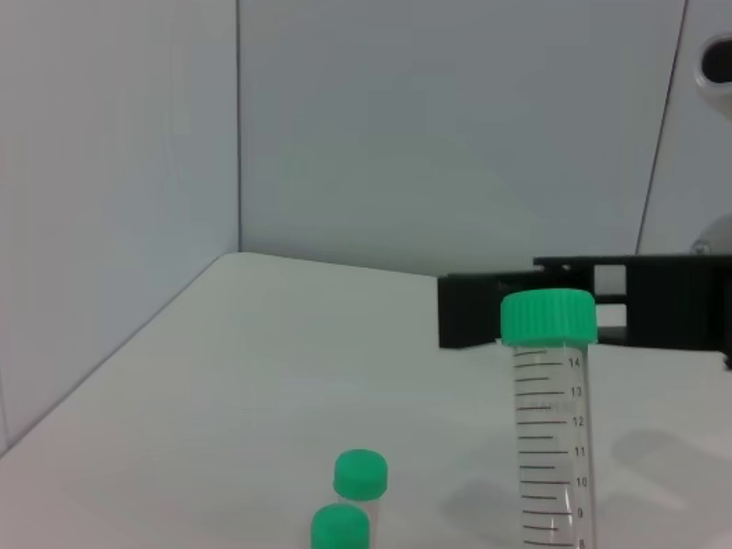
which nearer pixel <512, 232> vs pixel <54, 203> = Pixel <54, 203>.
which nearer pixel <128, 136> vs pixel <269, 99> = Pixel <128, 136>.
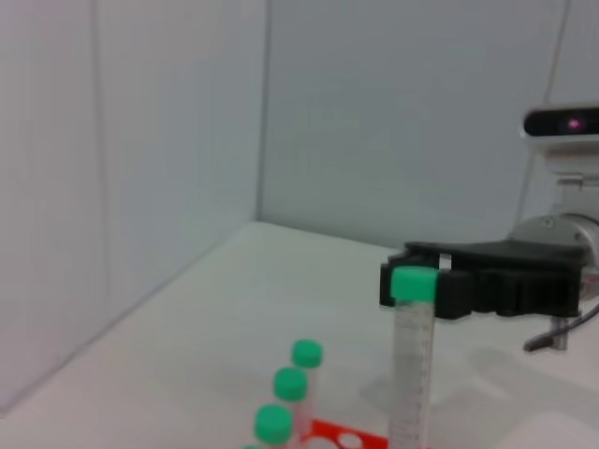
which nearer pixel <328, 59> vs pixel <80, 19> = Pixel <80, 19>.
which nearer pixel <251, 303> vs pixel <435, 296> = Pixel <435, 296>.
